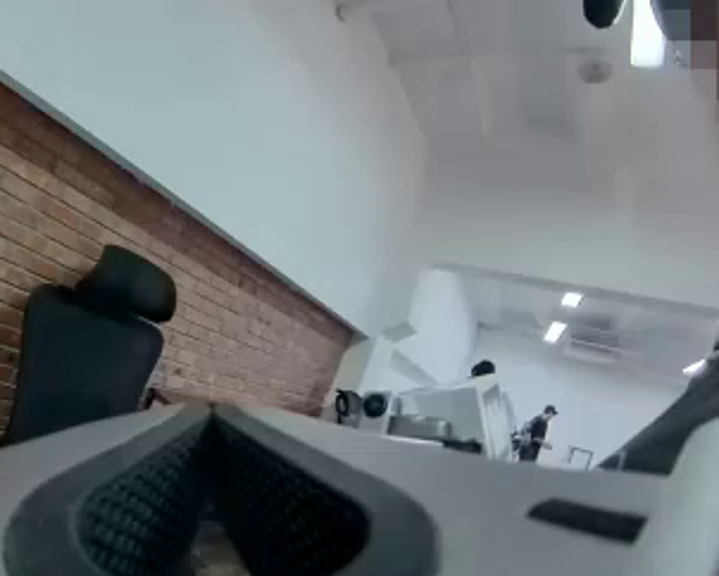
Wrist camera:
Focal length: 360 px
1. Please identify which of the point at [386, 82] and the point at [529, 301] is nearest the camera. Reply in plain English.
Looking at the point at [386, 82] and the point at [529, 301], the camera sits closer to the point at [386, 82].
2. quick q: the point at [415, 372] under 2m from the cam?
No
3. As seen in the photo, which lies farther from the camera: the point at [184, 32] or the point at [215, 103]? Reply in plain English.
Given the point at [184, 32] and the point at [215, 103], the farther one from the lens is the point at [215, 103].
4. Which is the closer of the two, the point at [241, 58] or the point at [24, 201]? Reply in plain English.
Looking at the point at [241, 58] and the point at [24, 201], the camera sits closer to the point at [24, 201].
